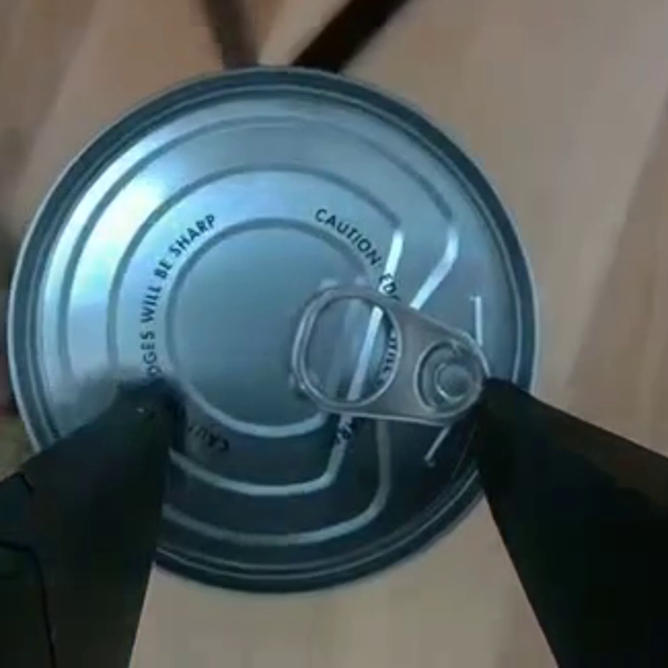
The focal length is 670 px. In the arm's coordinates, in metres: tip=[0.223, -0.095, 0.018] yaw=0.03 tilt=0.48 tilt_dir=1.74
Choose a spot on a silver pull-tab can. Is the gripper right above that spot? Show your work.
Silver pull-tab can: pixel (276, 319)
Spot straight below the gripper: (322, 420)
Offset right in the image ≈ -0.008 m
Offset up in the image ≈ 0.016 m
Image right, in the arm's axes = (cos(yaw), sin(yaw)) = (cos(0.03), sin(0.03)) = (1.000, 0.030)
Image up, in the arm's axes = (-sin(yaw), cos(yaw)) = (-0.030, 1.000)
Move = offset right × image right + offset up × image up = -0.008 × (1.000, 0.030) + 0.016 × (-0.030, 1.000) = (-0.008, 0.016) m
Target = tip + move = (0.223, -0.095) + (-0.008, 0.016) = (0.215, -0.079) m
Distance to move = √((-0.008)² + 0.016²) = 0.018 m
Lined up (within 0.02 m)? 0.018 < 0.02, so yes
